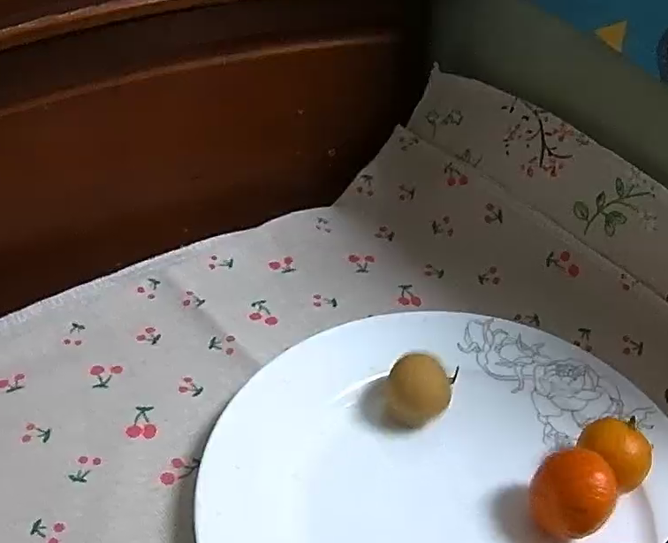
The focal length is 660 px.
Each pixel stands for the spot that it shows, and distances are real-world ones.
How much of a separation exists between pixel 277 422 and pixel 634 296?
0.19 m

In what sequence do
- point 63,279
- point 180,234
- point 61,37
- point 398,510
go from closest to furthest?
1. point 398,510
2. point 61,37
3. point 63,279
4. point 180,234

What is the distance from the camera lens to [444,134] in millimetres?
381

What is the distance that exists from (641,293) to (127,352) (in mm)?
248

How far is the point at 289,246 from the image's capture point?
36.3 cm

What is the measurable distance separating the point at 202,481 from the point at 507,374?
0.14 metres

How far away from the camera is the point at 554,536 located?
21.2cm

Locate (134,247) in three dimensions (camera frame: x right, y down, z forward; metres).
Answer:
(-0.111, -0.016, 0.361)

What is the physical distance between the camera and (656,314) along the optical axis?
0.30m

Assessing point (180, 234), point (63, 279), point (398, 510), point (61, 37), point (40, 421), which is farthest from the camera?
point (180, 234)

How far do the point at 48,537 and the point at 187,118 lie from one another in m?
0.22

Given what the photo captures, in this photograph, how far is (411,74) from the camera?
0.40 meters

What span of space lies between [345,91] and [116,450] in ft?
0.80

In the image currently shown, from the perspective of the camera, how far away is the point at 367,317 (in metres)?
0.30

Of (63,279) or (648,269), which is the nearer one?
(648,269)

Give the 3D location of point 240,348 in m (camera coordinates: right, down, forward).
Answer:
(-0.042, 0.035, 0.297)

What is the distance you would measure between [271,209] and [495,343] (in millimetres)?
167

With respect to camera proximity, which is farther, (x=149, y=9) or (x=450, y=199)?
(x=450, y=199)

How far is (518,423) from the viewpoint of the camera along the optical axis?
26.6 cm

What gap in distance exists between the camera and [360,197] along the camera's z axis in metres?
0.39

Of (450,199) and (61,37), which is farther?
(450,199)

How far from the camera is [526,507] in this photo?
231 mm

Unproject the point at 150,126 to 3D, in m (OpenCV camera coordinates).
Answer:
(-0.092, -0.078, 0.331)
